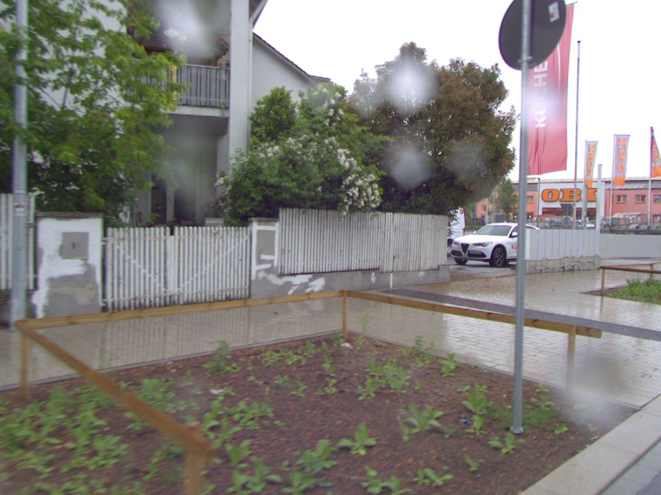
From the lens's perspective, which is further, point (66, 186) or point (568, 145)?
point (568, 145)

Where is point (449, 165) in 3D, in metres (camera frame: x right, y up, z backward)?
(2.66, 1.77, -11.94)

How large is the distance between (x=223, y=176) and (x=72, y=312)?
3.78 meters

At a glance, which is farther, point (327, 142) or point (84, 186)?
point (327, 142)

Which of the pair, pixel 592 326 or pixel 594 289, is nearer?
pixel 592 326

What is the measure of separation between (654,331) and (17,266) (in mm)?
8715

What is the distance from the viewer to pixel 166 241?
8.12 metres

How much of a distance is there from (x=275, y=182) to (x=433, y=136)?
437 centimetres

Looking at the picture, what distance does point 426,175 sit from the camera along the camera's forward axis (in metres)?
13.3

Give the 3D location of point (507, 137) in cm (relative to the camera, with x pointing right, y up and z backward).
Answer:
(381, 229, -1153)

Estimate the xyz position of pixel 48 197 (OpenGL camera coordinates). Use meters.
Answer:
(-4.20, 0.72, -7.82)

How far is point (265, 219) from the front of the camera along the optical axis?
9.33 metres

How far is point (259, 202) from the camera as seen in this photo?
971 cm

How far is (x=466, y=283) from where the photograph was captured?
12.5 m

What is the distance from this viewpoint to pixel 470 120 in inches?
453

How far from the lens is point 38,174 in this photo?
8779mm

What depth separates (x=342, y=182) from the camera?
33.0ft

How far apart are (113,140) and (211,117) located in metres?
5.31

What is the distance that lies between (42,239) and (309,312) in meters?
3.84

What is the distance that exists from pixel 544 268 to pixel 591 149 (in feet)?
131

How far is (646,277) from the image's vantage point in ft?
46.2

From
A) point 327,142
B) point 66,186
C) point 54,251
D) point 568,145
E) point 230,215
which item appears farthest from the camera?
point 568,145

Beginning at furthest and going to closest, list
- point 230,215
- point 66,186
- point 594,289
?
1. point 594,289
2. point 230,215
3. point 66,186
